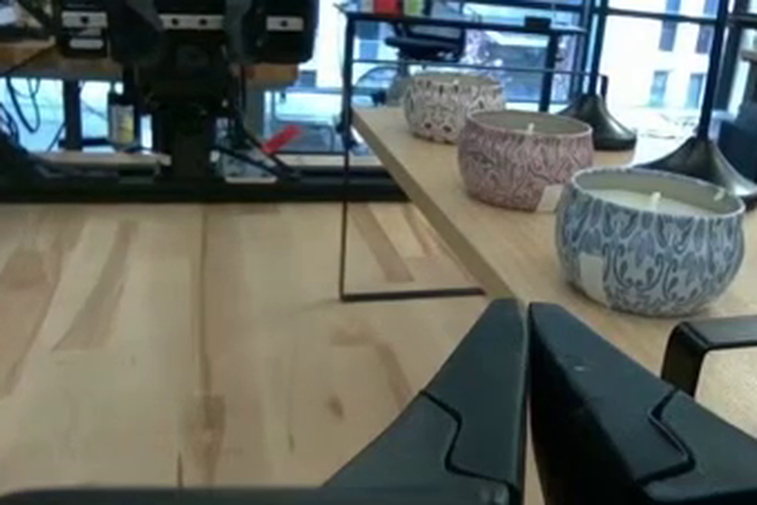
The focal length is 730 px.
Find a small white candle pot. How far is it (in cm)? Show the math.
Pixel: (646, 222)
Edge pixels: (557, 242), (742, 242)
Size in pixels = 742 - 557 = 185 px
Physical size ~ 5.8 cm
Depth = focal length * physical size / size in pixels = 730 * 5.8 / 185 = 22.9 cm
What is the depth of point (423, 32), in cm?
408.8
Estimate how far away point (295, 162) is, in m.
0.813
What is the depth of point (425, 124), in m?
0.451
